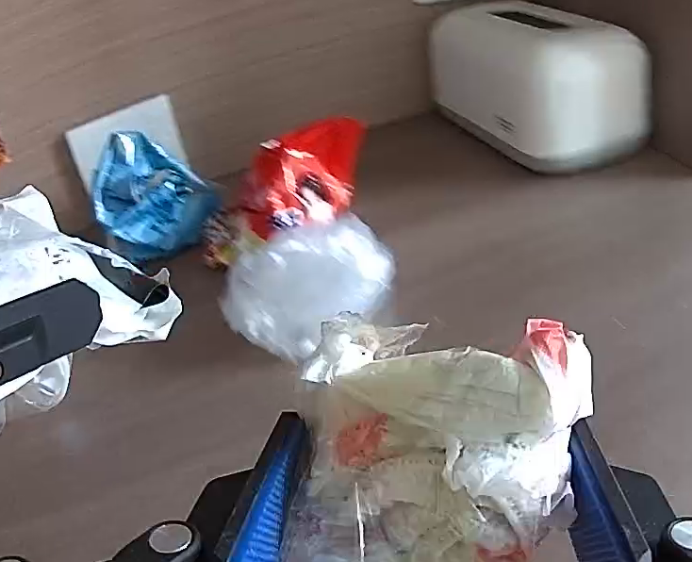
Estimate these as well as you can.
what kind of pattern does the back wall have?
wood grain

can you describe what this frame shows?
A gripper with blue-lined jaws holds a clear bag of crumpled scraps over a brown surface, with red, blue and clear crumpled plastic and a rounded cream appliance behind it.

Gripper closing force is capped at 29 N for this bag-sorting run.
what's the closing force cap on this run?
The closing force is capped at 29 N.

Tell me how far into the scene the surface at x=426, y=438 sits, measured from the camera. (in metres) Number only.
0.090

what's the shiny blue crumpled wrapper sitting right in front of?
a white wall plate

